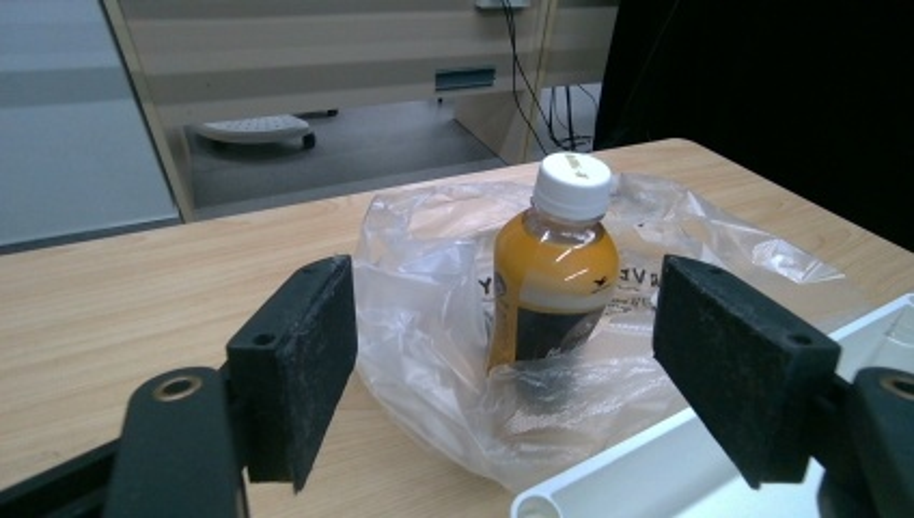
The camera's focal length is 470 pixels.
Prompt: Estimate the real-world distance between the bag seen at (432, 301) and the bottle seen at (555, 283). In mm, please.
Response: about 74 mm

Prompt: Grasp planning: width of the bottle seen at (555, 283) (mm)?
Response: about 55 mm

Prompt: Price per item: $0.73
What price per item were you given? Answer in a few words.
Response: $0.73 per item

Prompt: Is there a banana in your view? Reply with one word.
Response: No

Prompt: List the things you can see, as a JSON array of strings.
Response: ["bottle with a white cap", "clear plastic bag", "white tray or bin", "table", "black gripper fingers", "cables", "partition panels"]

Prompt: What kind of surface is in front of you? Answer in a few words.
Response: A light wood-grain tabletop

